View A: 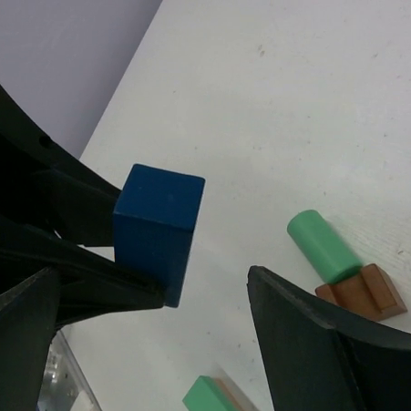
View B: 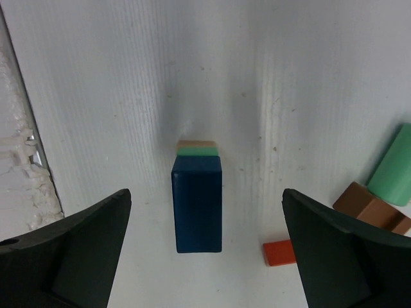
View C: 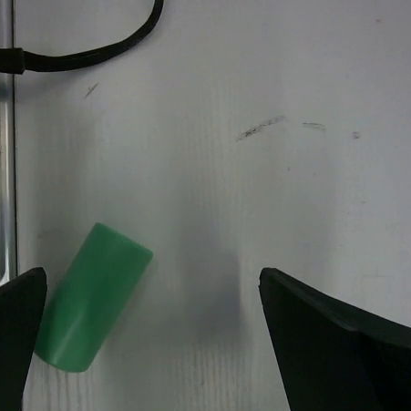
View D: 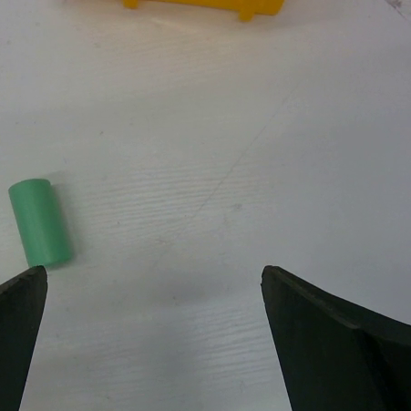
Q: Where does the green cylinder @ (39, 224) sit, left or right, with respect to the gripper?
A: left
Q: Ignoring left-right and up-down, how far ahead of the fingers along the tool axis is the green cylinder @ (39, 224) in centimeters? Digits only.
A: 6.9
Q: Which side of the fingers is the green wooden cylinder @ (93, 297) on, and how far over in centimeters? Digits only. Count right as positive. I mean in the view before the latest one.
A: -2.5
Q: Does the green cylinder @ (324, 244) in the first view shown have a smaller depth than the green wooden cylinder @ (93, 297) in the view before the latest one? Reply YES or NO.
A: NO
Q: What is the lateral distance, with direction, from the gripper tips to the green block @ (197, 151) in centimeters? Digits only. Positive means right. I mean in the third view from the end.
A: -0.7
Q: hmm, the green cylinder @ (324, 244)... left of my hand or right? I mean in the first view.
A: right
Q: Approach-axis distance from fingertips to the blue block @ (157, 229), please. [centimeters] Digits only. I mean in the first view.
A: 0.6
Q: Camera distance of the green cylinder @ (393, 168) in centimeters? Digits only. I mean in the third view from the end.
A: 18.8
